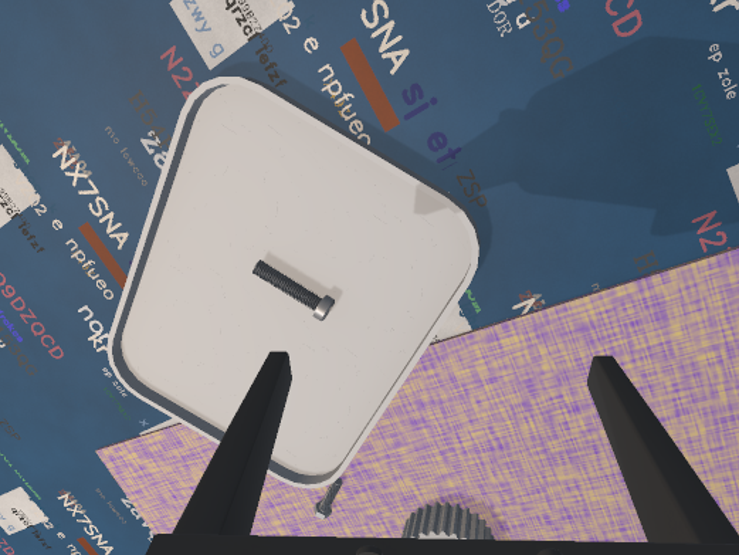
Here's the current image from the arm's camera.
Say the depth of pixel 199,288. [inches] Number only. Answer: 10.6
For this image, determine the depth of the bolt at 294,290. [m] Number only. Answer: 0.245
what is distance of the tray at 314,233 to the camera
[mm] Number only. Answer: 243
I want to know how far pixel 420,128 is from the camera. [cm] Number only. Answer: 22.0
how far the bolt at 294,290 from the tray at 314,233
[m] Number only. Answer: 0.029
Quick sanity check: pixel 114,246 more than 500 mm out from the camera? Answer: no
